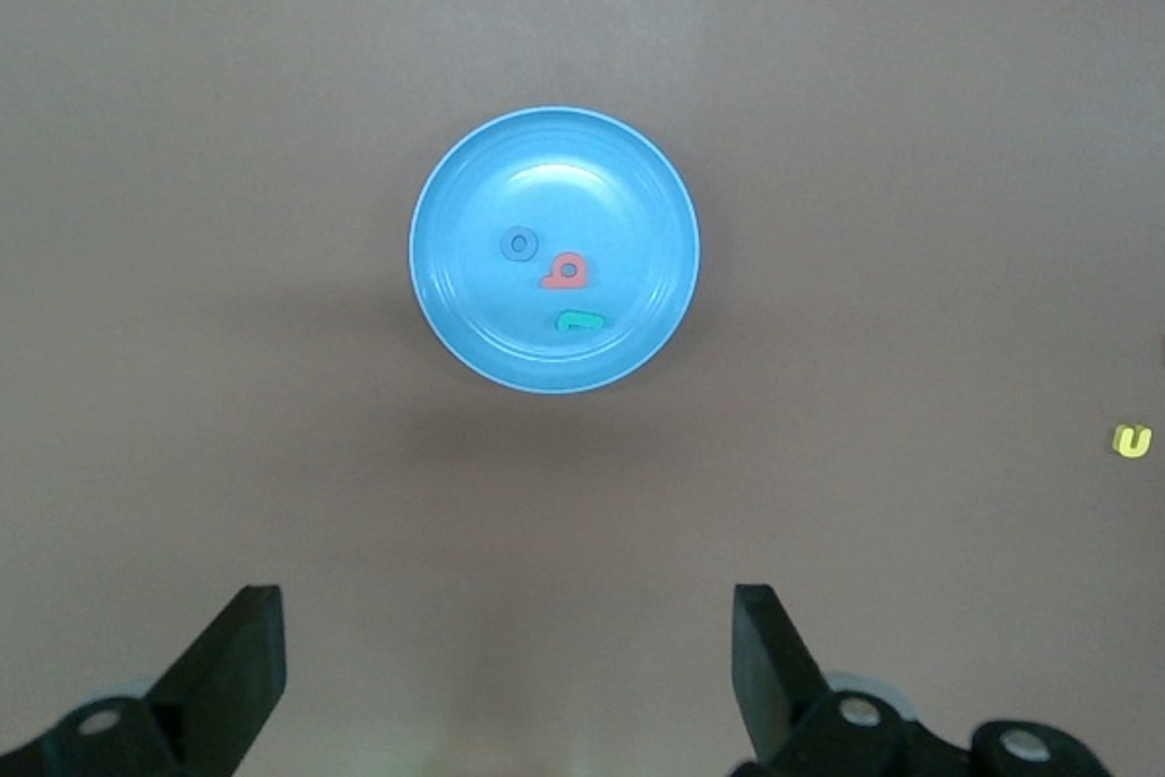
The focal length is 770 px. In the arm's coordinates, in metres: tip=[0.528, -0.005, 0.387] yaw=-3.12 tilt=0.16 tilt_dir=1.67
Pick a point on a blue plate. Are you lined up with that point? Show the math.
Blue plate: at (555, 250)
Where the gripper would land: (536, 264)
Offset right in the picture ≈ 0.014 m
Offset up in the picture ≈ 0.010 m
Picture right, in the arm's axes = (cos(yaw), sin(yaw)) = (cos(-3.12), sin(-3.12)) = (-1.000, -0.022)
Picture up, in the arm's axes = (-sin(yaw), cos(yaw)) = (0.022, -1.000)
Move = offset right × picture right + offset up × picture up = 0.014 × (-1.000, -0.022) + 0.010 × (0.022, -1.000) = (-0.014, -0.010) m
Target = tip + move = (0.528, -0.005) + (-0.014, -0.010) = (0.514, -0.015) m
Distance to move = √((-0.014)² + (-0.010)²) = 0.017 m
Lined up (within 0.02 m)? 0.017 < 0.02, so yes
